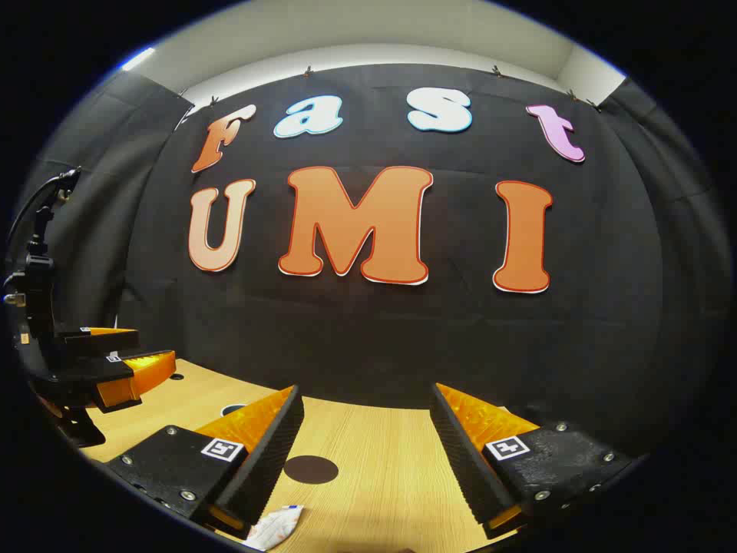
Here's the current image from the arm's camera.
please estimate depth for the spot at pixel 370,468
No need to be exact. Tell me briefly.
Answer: Maybe 31 cm.
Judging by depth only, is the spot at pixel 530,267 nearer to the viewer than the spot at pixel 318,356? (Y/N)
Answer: Y
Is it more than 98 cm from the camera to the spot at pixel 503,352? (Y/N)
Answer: N
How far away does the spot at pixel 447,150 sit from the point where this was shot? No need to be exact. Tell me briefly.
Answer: Close to 51 cm.
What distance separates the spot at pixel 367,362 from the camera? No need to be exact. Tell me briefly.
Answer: 57 cm from the camera.
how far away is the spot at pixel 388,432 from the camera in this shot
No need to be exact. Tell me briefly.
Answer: I'd estimate 45 cm.
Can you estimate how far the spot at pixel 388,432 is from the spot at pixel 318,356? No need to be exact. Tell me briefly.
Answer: It comes to 28 cm.
